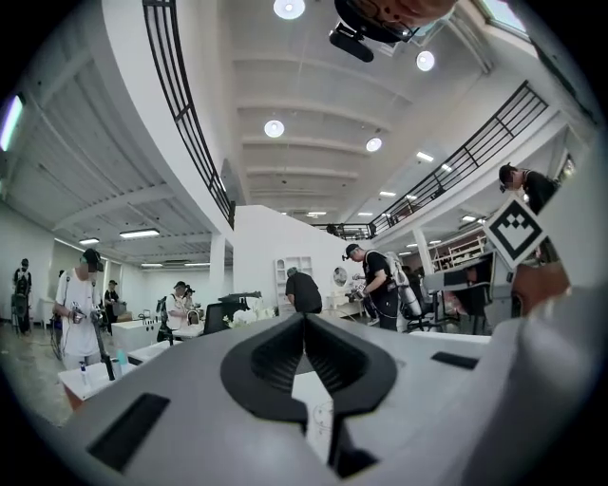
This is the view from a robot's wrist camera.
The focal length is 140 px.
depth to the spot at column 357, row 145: 563cm.
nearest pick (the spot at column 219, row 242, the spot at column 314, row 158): The spot at column 219, row 242.
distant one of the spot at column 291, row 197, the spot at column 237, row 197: The spot at column 291, row 197.
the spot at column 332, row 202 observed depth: 968cm.
